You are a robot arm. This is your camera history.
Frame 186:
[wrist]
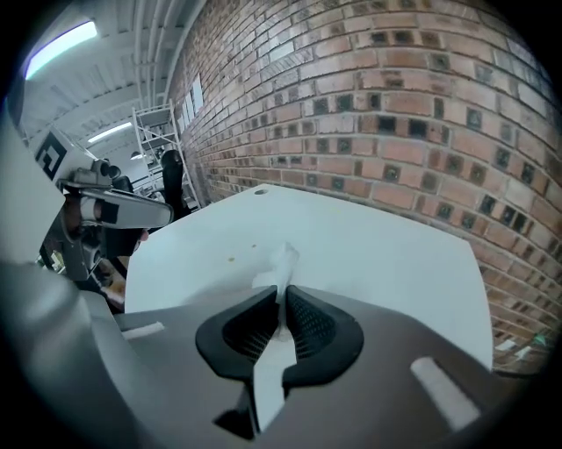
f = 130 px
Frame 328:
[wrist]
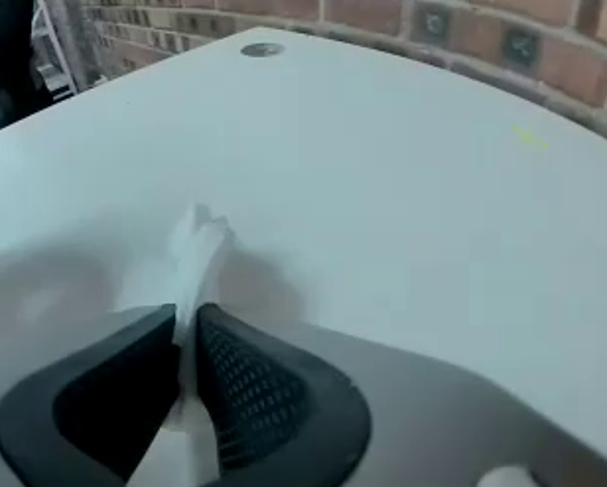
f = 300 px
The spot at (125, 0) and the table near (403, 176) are 92.8 centimetres apart.
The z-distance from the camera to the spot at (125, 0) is 56.4 centimetres.
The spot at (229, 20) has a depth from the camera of 44.0 centimetres.
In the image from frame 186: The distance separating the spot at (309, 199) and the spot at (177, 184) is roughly 143.1 centimetres.
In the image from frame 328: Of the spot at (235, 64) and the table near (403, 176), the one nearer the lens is the table near (403, 176).
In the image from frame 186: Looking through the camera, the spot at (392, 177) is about 28.3 centimetres away.
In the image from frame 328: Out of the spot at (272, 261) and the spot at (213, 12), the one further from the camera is the spot at (213, 12).
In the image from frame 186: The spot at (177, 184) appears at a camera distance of 115.3 centimetres.
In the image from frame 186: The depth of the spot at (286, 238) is 27.4 centimetres.
